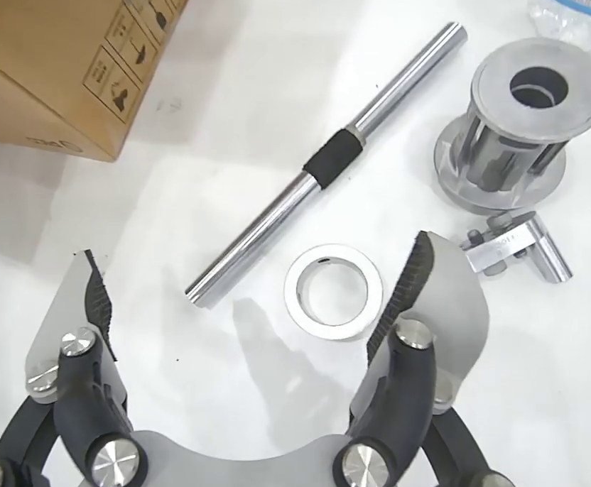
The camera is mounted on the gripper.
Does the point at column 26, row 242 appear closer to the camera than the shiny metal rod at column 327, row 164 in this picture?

no

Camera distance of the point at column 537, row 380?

15.9 centimetres

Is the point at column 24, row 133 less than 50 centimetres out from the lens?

yes

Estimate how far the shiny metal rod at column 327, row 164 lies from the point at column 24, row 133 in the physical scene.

23.8 centimetres

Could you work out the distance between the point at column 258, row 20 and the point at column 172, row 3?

7.6 centimetres

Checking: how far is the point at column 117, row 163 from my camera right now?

24.5 centimetres

